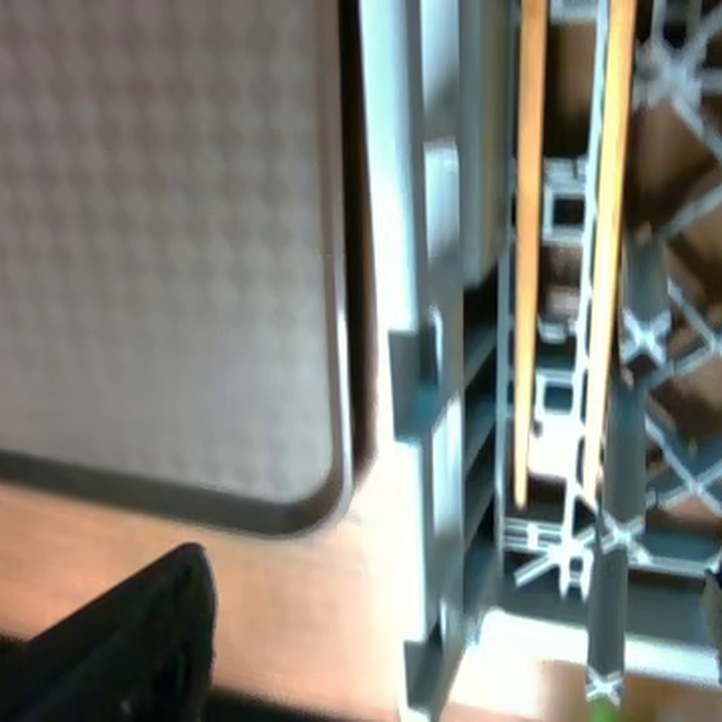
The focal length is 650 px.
Q: What's the left-right and up-down distance between where the gripper is pointing and the wooden chopsticks at column 608, row 241? Roughly is fine.
A: Approximately 5 centimetres right and 2 centimetres up.
Q: How much distance separates the camera from the wooden chopsticks at column 608, row 241? Roughly is fine.
A: 21 centimetres, roughly.
